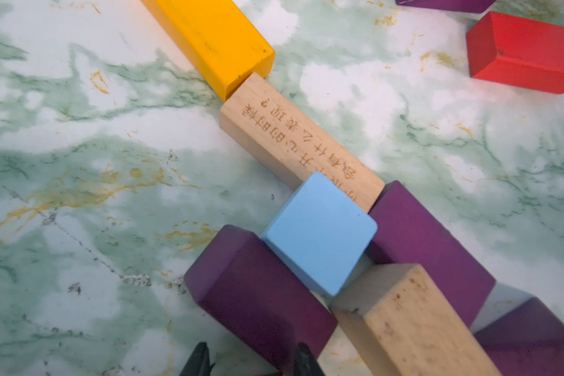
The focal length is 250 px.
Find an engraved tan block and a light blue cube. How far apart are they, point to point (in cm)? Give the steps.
Engraved tan block: pixel (296, 142), depth ≈ 11.0 cm
Light blue cube: pixel (319, 232), depth ≈ 8.8 cm
Gap across the image ≈ 3.5 cm
Depth gap = 11.0 − 8.8 = 2.2 cm
Total distance = √(gap across the image² + depth gap²) = √(3.5² + 2.2²) = 4.1 cm
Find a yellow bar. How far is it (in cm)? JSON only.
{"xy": [213, 35], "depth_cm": 11.4}
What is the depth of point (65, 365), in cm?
9.7
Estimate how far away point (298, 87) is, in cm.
13.2
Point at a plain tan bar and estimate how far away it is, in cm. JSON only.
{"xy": [429, 353], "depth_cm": 8.7}
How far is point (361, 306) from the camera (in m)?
0.091
